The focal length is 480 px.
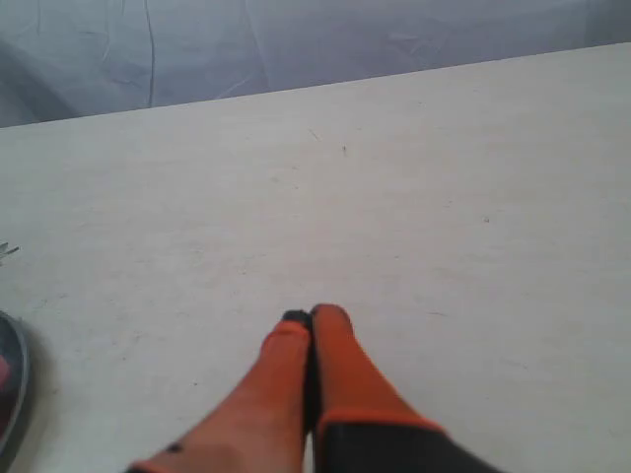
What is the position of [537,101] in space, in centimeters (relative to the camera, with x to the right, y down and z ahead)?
(22.9, -11.7, 50.2)

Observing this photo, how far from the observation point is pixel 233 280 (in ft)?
1.248

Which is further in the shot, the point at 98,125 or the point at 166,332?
the point at 98,125

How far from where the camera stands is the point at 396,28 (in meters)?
0.650

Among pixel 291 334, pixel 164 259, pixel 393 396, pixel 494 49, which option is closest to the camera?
pixel 393 396

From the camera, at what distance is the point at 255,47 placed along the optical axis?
2.268 feet

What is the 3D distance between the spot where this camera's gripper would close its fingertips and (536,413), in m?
0.192

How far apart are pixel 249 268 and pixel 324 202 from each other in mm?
96

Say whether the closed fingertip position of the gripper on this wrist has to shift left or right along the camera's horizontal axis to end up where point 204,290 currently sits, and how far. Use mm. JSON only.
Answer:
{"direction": "left", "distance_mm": 85}

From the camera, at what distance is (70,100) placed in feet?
2.757

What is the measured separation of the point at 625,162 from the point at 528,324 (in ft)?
0.639

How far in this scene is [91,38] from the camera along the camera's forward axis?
748 mm

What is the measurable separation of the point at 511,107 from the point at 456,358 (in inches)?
12.37

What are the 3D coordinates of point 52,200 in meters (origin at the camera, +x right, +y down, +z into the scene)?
(-0.292, -0.018, 0.548)

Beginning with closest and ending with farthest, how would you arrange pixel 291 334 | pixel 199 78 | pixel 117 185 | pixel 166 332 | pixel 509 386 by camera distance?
pixel 291 334 → pixel 509 386 → pixel 166 332 → pixel 117 185 → pixel 199 78

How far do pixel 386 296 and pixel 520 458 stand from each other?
0.126 metres

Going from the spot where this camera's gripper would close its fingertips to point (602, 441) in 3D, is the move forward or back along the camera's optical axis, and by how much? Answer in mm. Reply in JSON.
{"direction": "forward", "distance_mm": 118}

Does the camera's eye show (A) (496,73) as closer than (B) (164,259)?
No

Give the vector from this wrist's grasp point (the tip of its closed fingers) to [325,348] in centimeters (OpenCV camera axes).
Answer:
(0.3, -0.6, -2.5)

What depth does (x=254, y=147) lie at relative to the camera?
1.808 feet

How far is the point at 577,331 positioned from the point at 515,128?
243mm

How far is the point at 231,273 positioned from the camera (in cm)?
38.7

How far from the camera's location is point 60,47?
76.9 cm

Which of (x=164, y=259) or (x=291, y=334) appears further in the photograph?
(x=164, y=259)

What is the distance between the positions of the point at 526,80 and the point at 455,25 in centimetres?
14.6

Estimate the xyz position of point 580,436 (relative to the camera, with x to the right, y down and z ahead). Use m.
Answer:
(0.132, 0.109, 0.243)

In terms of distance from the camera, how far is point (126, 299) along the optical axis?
0.390 meters
